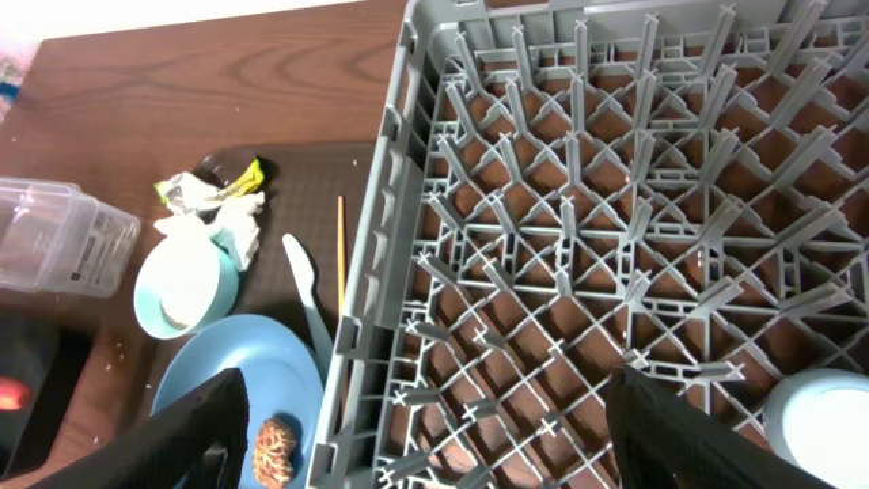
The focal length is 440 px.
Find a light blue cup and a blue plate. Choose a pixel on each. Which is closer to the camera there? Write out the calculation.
Light blue cup: pixel (188, 270), depth ≈ 52.1 cm
Blue plate: pixel (246, 341), depth ≈ 45.6 cm
Comparison: 45.6 < 52.1
Closer to the camera: blue plate
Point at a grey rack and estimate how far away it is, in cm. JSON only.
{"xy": [617, 197], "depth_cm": 39.2}
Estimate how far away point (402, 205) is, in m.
0.420
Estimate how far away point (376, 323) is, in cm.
38.9
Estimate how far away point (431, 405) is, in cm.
39.6
